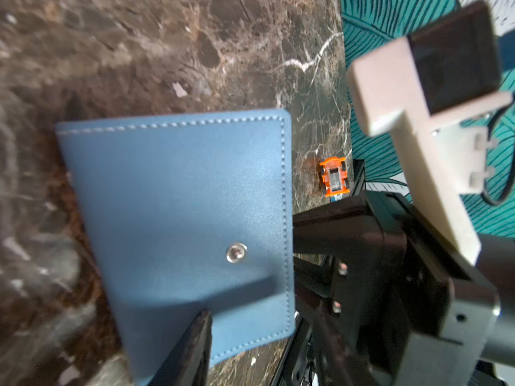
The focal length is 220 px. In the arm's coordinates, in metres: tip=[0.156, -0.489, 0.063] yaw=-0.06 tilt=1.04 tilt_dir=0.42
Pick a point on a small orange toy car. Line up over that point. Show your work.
Small orange toy car: pixel (334, 165)
Going straight down, the gripper lands at: (243, 316)
Gap right in the image ≈ 0.191 m
Gap up in the image ≈ 0.071 m
Image right, in the arm's axes = (cos(yaw), sin(yaw)) = (cos(-0.06), sin(-0.06)) = (0.998, -0.060)
Image up, in the arm's axes = (-sin(yaw), cos(yaw)) = (0.060, 0.998)
Move = gap right × image right + gap up × image up = 0.191 × (0.998, -0.060) + 0.071 × (0.060, 0.998) = (0.195, 0.059) m
New position = tip + move = (0.156, -0.489) + (0.195, 0.059) = (0.351, -0.430) m
Distance to move = √(0.195² + 0.059²) = 0.204 m
Already lined up (within 0.02 m)? 0.204 ≥ 0.02, so no
